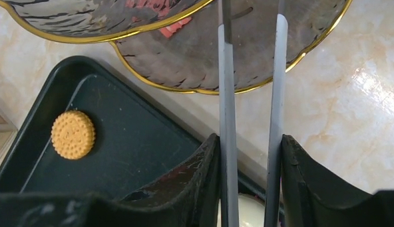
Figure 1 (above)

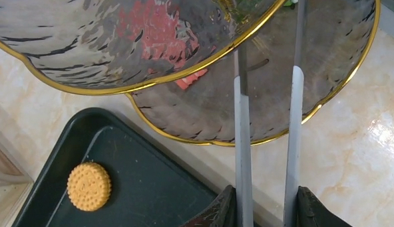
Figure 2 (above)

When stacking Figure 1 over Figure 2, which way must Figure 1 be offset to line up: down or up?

Down.

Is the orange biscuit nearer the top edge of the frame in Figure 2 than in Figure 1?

No.

